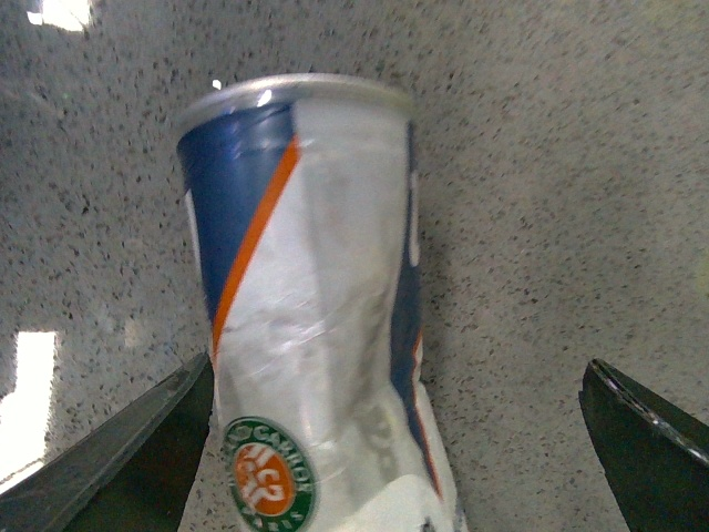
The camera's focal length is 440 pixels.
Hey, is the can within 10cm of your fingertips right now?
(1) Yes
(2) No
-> (1)
